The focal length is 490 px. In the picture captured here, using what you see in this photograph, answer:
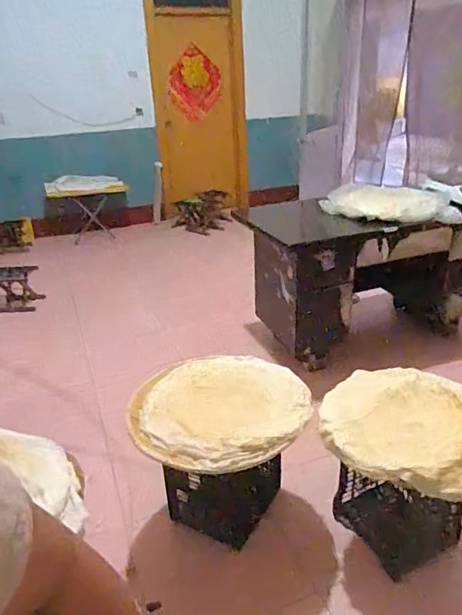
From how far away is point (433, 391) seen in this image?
1.47 metres

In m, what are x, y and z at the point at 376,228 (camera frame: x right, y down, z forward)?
(0.683, -0.369, 2.262)

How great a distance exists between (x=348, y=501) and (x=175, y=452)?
2.415 feet

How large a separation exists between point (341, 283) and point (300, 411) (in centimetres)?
110.2

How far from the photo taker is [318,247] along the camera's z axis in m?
2.25

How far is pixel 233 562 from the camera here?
5.121ft

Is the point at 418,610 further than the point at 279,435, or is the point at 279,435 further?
the point at 418,610

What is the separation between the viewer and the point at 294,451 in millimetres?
1968

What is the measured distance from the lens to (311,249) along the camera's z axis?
7.407 ft

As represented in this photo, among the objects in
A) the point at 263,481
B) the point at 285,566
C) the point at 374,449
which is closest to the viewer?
the point at 374,449

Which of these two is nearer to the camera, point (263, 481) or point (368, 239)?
point (263, 481)

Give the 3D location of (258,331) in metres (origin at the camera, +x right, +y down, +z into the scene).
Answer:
(0.162, 0.141, 2.833)

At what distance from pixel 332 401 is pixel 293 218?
1065 millimetres

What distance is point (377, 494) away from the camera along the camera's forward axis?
5.386ft

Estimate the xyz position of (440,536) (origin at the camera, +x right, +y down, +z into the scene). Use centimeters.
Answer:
(65.1, 71.2, 148.1)

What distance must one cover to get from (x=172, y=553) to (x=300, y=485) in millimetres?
555

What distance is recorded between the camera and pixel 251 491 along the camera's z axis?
1.67 metres

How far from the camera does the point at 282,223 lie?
2.31m

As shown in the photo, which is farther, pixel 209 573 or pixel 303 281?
pixel 303 281

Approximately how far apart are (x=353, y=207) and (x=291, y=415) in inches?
51.29

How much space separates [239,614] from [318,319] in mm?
1723

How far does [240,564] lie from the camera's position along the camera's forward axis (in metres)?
1.55

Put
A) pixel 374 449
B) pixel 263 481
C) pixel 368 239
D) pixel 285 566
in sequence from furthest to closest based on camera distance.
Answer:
pixel 368 239 → pixel 263 481 → pixel 285 566 → pixel 374 449
